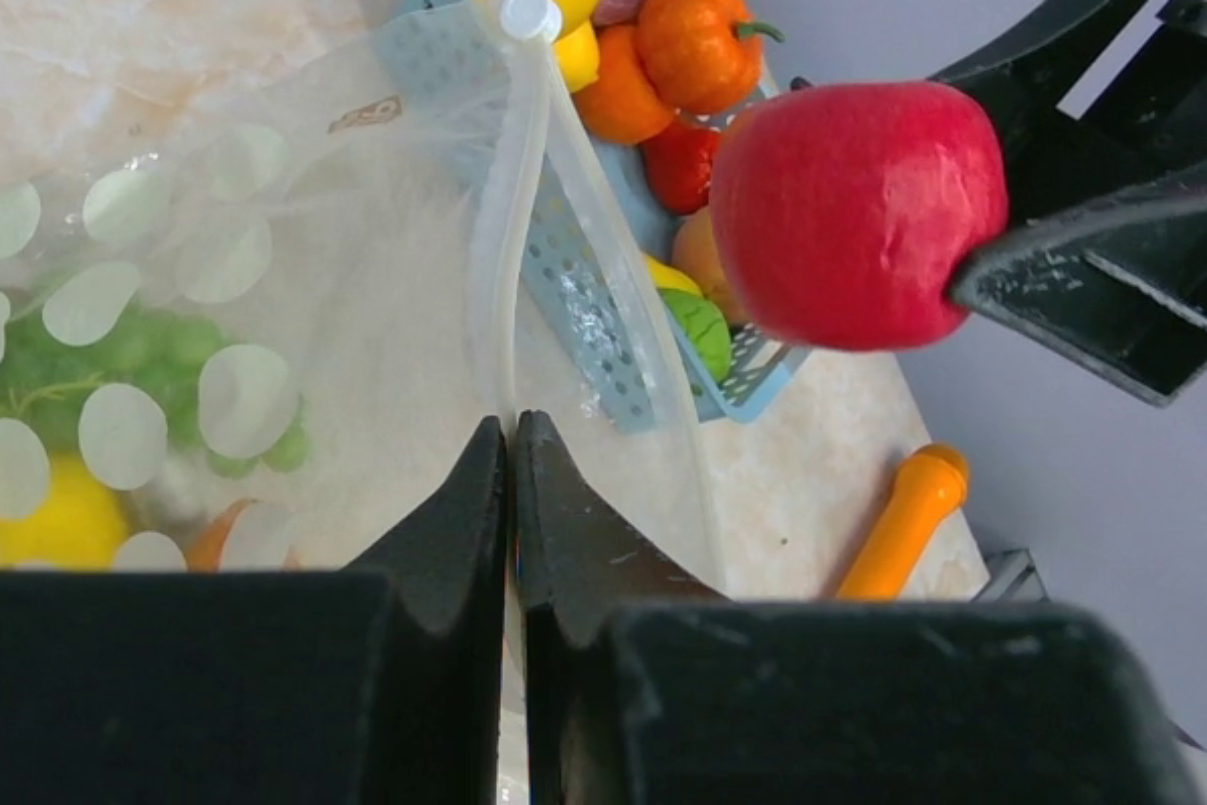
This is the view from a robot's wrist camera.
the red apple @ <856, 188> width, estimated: 2.7 inches.
